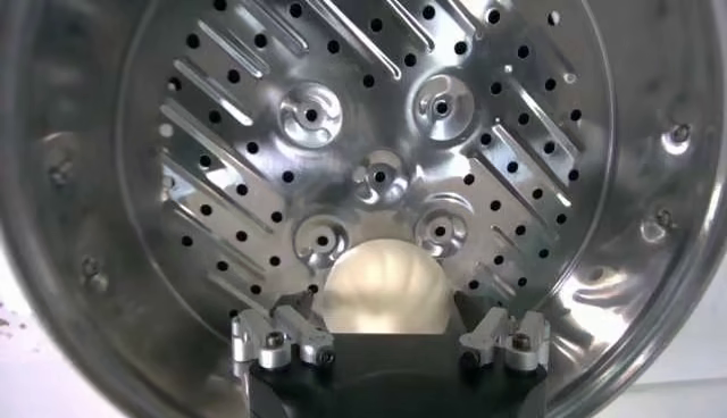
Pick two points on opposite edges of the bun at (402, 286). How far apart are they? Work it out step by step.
Real size ≈ 7.9 cm
Endpoints: (324, 285), (449, 287)
Size in the image = √((449 − 324)² + (287 − 285)²) = 125 px
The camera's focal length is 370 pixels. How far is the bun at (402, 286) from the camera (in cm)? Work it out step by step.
Depth = focal length × real size / size in the image = 370 × 7.9 / 125 = 23.4 cm
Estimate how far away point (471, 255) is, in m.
0.233
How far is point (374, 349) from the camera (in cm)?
15.5
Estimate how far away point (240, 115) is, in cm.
20.0
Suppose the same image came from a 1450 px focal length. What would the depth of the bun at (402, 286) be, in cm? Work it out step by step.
Depth = focal length × real size / size in the image = 1450 × 7.9 / 125 = 91.6 cm
